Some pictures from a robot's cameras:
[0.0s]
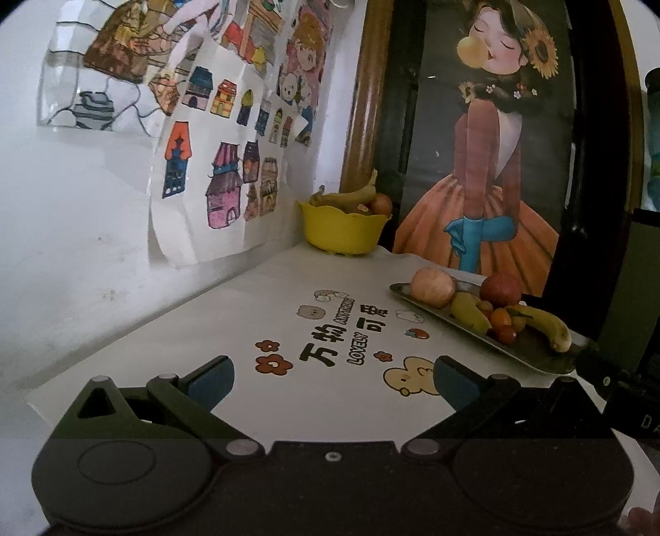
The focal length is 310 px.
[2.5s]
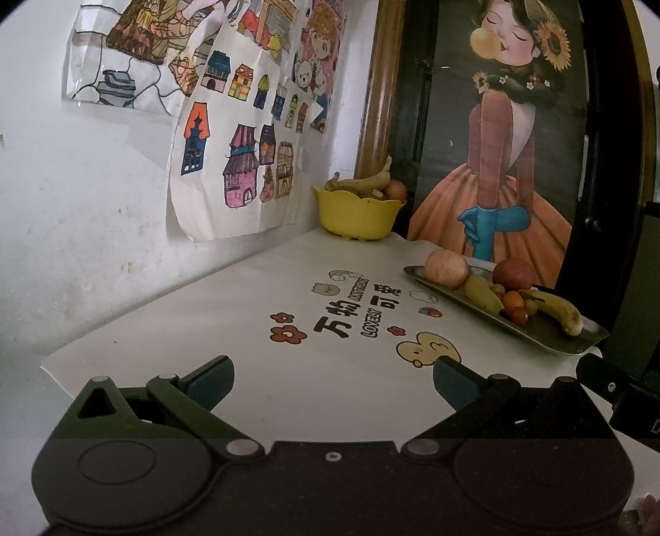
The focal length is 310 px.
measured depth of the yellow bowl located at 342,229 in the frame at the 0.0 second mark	0.620 meters.
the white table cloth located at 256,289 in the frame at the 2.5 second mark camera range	0.336 meters.
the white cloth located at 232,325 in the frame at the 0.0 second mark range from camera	0.294 meters.
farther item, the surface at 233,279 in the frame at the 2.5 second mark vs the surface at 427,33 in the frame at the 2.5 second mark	The surface at 427,33 in the frame at the 2.5 second mark.
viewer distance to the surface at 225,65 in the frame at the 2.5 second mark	0.267 meters.
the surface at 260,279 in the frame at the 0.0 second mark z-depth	0.448 meters.
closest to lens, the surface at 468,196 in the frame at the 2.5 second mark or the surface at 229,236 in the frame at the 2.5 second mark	The surface at 229,236 in the frame at the 2.5 second mark.
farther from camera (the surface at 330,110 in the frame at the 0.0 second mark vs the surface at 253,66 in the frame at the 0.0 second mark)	The surface at 330,110 in the frame at the 0.0 second mark.
